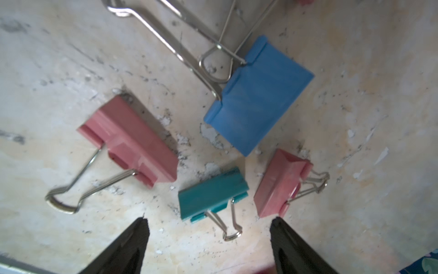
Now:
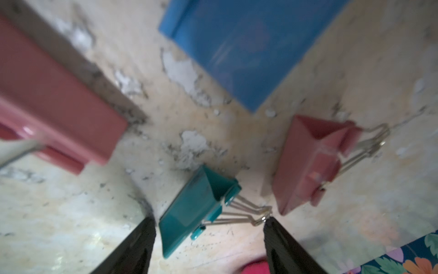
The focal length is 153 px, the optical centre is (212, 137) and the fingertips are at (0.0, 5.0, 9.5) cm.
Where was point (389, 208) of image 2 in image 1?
[367, 224]
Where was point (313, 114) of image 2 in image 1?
[286, 149]
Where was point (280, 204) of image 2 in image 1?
[258, 211]
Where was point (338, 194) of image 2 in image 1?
[317, 209]
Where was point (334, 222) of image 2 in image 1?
[320, 236]
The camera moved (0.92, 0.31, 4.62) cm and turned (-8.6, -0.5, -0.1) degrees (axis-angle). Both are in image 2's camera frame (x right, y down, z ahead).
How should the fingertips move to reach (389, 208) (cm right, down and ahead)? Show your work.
In image 1: (367, 224)
Lens distortion: small
Corrected for the turn = (367, 224) rotated by (8.6, 0.5, 0.1) degrees = (359, 197)
Disparity in x = 359 - 389 = -30 px
Pixels from centre = 359 - 212 = 147 px
Depth = (focal length * move right - pixels from centre * move ahead) / disparity = (153 * 0.92 - 147 * 4.62) / (-30) = (140.76 - 679.14) / (-30) = -538.38 / (-30) = 17.9 cm
Right of the camera ≈ 20.8 cm
Down from the camera ≈ 7.7 cm
Offset = (right, down, depth) - fingertips = (20.8, 7.7, 17.9) - (0.0, 5.0, 9.5) = (20.8, 2.7, 8.4) cm
Between the fingers? no
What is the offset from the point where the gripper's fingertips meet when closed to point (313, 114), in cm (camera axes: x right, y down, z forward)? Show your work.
In image 1: (286, 149)
Lens distortion: small
Corrected for the turn = (286, 149) rotated by (8.6, 0.5, 0.1) degrees = (288, 126)
Disparity in x = 288 - 313 = -25 px
Pixels from centre = 288 - 212 = 76 px
Depth = (focal length * move right - pixels from centre * move ahead) / disparity = (153 * 0.92 - 76 * 4.62) / (-25) = (140.76 - 351.12) / (-25) = -210.36 / (-25) = 8.4 cm
Right of the camera = (x - centre x) * depth / focal length = (313 - 212) * 8.4 / 153 = 5.5 cm
Down from the camera = (y - centre y) * depth / focal length = (114 - 137) * 8.4 / 153 = -1.3 cm
Offset = (right, down, depth) - fingertips = (5.5, -1.3, 8.4) - (0.0, 5.0, 9.5) = (5.5, -6.3, -1.1) cm
Between the fingers? no
